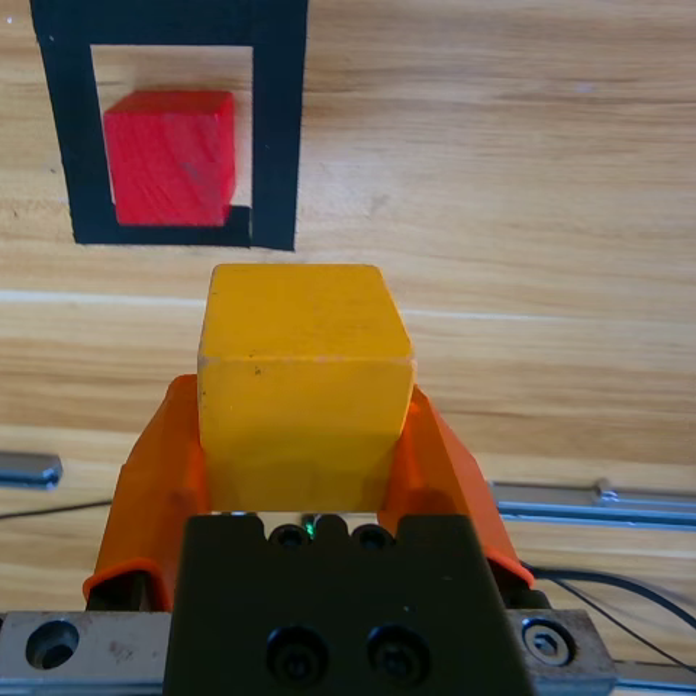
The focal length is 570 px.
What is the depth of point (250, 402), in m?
0.107
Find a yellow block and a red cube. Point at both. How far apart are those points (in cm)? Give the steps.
Yellow block: at (306, 366), depth ≈ 10.2 cm
Red cube: at (168, 138), depth ≈ 19.1 cm
Gap across the image ≈ 8.6 cm
Depth gap = 19.1 - 10.2 = 8.9 cm
Total distance = √(gap across the image² + depth gap²) = √(8.6² + 8.9²) = 12.4 cm
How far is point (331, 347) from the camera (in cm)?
10.5
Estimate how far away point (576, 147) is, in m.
0.223
